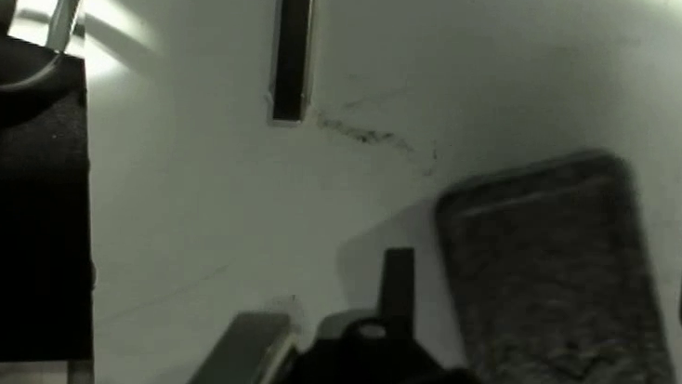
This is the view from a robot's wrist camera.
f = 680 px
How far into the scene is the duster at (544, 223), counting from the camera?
Approximately 20.1 cm
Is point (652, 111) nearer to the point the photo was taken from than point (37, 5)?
Yes
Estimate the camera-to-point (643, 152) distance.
Approximately 19.5 cm
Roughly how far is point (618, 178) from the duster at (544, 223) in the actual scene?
Approximately 2.6 cm
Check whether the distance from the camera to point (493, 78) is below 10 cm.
No
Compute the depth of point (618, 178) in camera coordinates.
Approximately 19.6 cm
